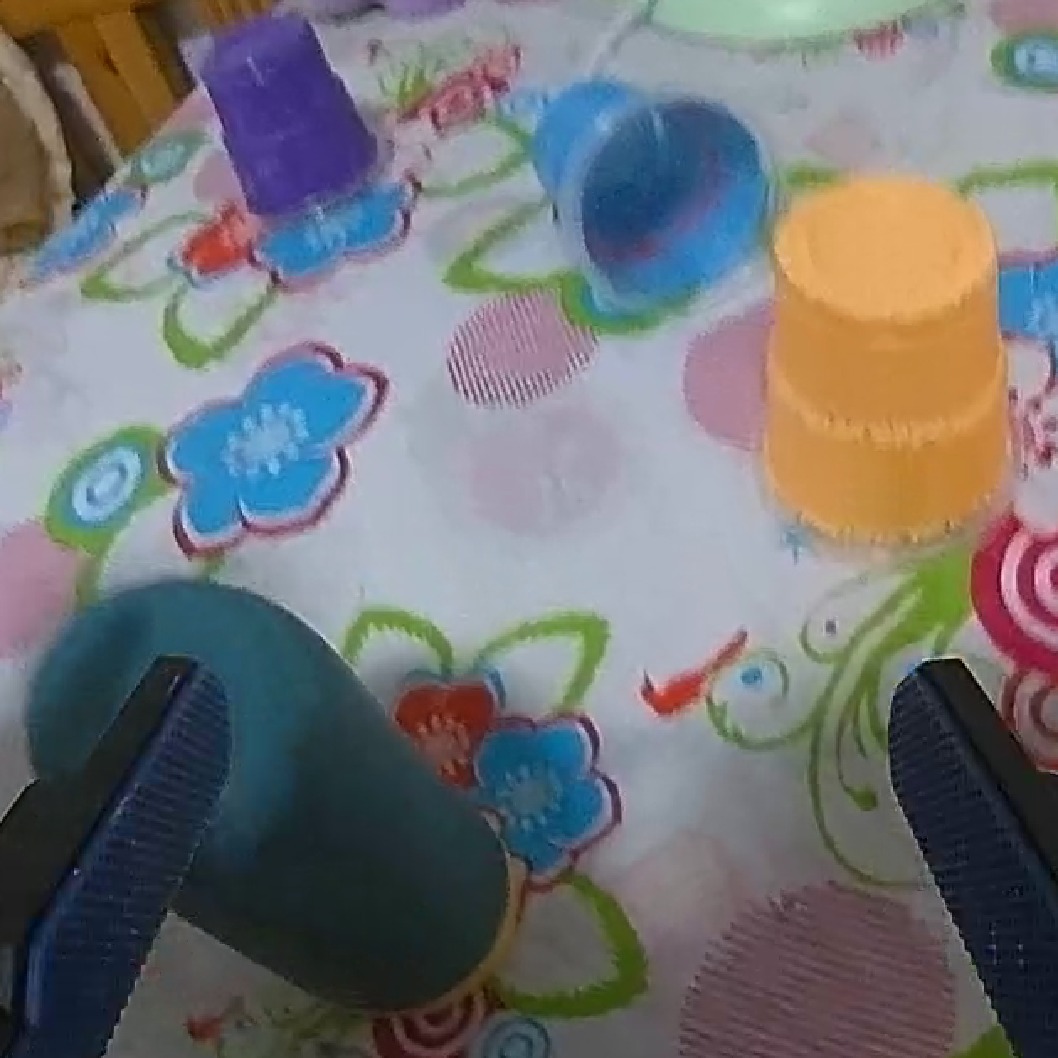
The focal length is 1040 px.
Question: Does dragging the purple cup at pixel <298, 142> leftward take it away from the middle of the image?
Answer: yes

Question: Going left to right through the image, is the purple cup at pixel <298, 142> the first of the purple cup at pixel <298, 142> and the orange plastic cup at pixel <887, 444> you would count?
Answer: yes

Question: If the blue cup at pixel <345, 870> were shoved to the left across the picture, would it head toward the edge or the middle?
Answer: the edge

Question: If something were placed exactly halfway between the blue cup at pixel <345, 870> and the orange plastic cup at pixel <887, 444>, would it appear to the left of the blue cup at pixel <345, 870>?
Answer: no

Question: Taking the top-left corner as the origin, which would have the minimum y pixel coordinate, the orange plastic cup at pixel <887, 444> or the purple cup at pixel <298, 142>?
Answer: the purple cup

